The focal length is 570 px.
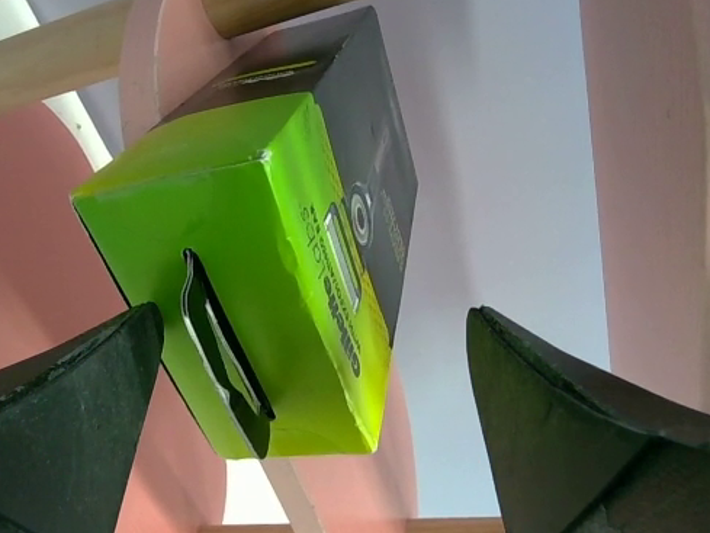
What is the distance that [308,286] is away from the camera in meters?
0.133

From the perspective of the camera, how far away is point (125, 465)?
12.5 centimetres

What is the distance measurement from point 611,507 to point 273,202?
0.082 meters

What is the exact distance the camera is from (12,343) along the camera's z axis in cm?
30.8

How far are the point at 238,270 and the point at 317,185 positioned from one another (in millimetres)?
32

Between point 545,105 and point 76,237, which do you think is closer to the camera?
point 76,237

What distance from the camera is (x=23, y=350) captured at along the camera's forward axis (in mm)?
315

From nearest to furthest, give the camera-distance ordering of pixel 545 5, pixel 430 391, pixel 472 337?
pixel 472 337
pixel 545 5
pixel 430 391

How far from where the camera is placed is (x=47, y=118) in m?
0.348

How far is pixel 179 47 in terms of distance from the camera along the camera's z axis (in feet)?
0.648

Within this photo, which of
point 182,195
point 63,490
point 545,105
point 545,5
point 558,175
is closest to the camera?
point 63,490

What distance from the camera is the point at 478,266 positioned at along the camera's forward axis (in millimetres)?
480

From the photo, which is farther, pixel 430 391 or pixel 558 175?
pixel 430 391

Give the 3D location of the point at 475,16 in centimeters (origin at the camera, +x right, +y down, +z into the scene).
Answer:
(7.8, -16.2, 36.7)

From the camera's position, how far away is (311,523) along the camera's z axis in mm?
263

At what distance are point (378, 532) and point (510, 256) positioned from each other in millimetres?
239

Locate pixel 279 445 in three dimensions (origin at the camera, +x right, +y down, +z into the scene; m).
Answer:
(-0.022, 0.051, 0.164)

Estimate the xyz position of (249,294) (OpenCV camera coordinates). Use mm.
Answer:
(-25, 6, 135)

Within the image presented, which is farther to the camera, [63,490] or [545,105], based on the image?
[545,105]

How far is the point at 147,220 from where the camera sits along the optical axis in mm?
129

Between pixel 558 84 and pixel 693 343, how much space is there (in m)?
0.250

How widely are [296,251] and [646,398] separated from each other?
0.242 feet

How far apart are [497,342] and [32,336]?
29.3 centimetres
